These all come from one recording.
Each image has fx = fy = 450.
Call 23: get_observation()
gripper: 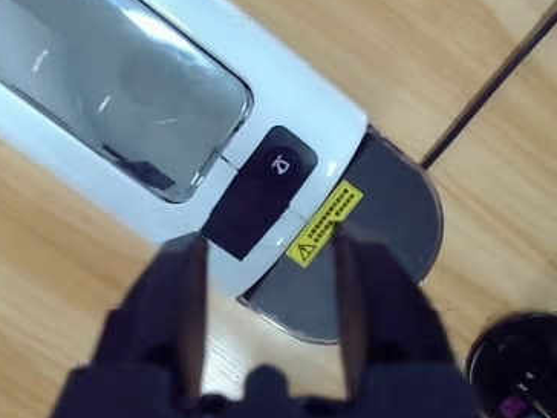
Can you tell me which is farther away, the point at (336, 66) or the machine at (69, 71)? the point at (336, 66)
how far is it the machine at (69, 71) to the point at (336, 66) 258 mm
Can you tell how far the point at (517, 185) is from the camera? 396 mm
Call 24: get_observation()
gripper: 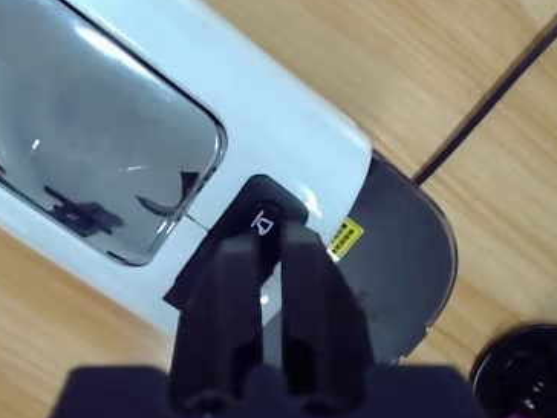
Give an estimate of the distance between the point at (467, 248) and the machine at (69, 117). 324 mm
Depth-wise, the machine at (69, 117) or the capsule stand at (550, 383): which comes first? the machine
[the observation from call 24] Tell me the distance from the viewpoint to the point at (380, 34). 337 mm
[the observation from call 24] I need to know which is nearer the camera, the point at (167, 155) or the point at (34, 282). the point at (167, 155)
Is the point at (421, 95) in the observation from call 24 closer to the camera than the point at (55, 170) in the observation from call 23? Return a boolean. false
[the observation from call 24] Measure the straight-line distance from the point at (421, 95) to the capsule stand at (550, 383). 261 mm
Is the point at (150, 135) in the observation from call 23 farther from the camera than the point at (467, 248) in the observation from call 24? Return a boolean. false
